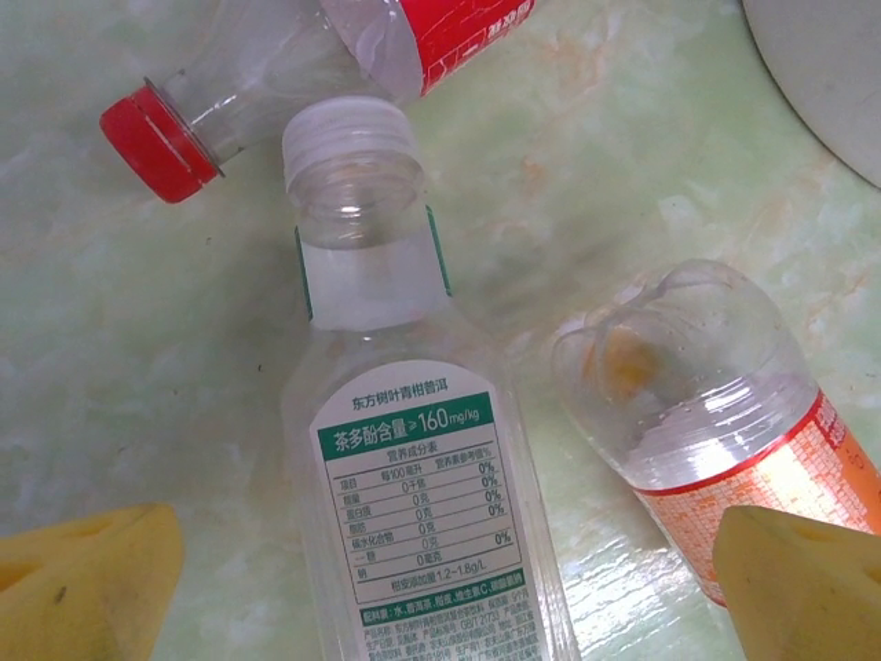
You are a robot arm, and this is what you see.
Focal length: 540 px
To face the white-capped bottle at x=427, y=537 head-on, the hand should translate 0.4 cm left and 2.5 cm down.
To line the gripper up with the red label at x=450, y=28 in its own frame, it must move 7.3 cm up.
The green-and-white printed label at x=405, y=437 is located 2.8 cm from the end effector's fingertips.
Along the gripper's pointing direction, the red label at x=450, y=28 lies ahead of the fingertips by 9.6 cm.
Along the camera's viewing axis, the white-capped bottle at x=427, y=537 is 11.8 cm out.
